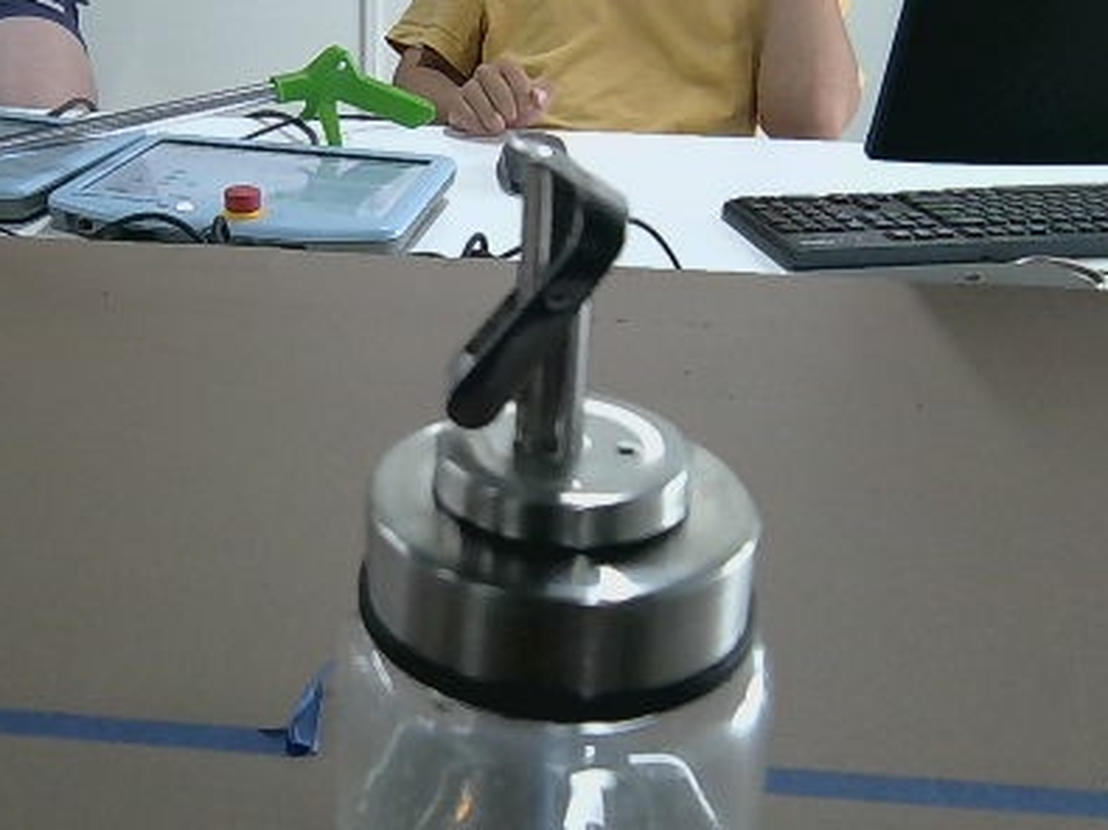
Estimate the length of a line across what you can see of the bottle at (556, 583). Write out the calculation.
Real size: about 4.8 cm
Endpoints: (360, 583), (750, 583)
Size in the image = 750 - 360 = 390 px
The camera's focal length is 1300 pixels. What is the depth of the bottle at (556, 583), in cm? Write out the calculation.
Distance = focal length * real size / size in the image = 1300 * 4.8 / 390 = 16.0 cm
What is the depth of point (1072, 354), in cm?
62.2
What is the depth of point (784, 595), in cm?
43.6
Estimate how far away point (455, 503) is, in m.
0.16
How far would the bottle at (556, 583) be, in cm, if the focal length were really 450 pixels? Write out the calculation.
Distance = focal length * real size / size in the image = 450 * 4.8 / 390 = 5.5 cm
